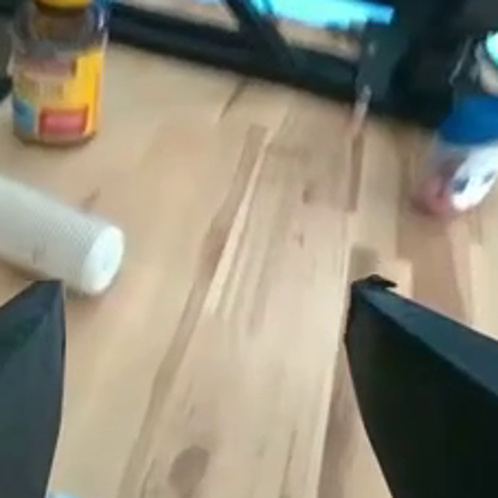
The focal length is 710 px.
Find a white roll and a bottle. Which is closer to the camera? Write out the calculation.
White roll: at (60, 242), depth ≈ 43.2 cm
Bottle: at (474, 137), depth ≈ 52.4 cm
Compare the depths: 43.2 < 52.4
Closer: white roll
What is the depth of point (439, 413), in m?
0.08
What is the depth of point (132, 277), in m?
0.47
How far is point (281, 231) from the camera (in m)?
0.53
